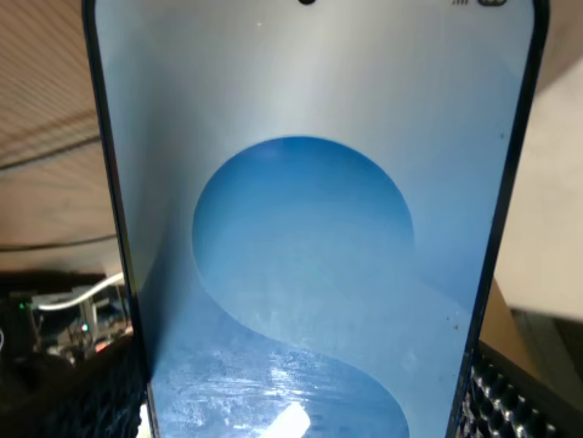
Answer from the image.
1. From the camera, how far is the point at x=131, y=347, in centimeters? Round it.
That's 9 centimeters.
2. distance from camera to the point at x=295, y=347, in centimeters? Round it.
Estimated at 8 centimeters.
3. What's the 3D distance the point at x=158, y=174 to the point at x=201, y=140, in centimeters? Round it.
~1 centimeter
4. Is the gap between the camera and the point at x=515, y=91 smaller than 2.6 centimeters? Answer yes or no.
no
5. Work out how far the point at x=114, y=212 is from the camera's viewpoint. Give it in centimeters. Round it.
It's roughly 8 centimeters from the lens.
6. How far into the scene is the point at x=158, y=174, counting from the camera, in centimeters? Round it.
The depth is 7 centimeters.
